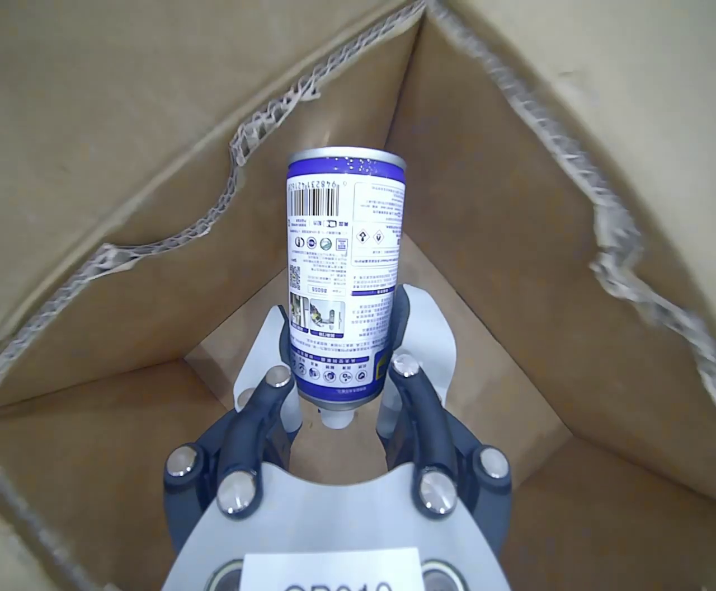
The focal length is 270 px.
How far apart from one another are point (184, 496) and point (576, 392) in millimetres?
224

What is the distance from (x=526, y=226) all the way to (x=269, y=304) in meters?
0.192

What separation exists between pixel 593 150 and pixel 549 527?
0.838 ft

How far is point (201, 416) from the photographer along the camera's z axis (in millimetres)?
201

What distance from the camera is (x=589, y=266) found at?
0.104 m

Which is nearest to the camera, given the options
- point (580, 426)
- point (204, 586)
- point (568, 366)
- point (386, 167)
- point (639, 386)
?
point (204, 586)

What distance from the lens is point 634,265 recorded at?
91mm

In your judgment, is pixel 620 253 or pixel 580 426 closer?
pixel 620 253

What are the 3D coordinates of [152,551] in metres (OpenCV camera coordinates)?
(-0.087, 0.116, 0.112)

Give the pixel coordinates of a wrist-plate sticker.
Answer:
[332,567]

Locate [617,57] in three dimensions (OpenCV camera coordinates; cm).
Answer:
(10.0, -8.7, 8.6)

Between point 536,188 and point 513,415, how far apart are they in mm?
213

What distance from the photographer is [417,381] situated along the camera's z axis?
0.081m

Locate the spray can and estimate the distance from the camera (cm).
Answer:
(345,262), 9.1 cm

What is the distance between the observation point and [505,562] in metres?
0.189

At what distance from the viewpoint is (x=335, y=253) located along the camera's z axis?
0.090m

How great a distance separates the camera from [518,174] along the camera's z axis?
107 millimetres

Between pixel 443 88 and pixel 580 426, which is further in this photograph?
pixel 580 426

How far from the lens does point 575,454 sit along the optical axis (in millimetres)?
219
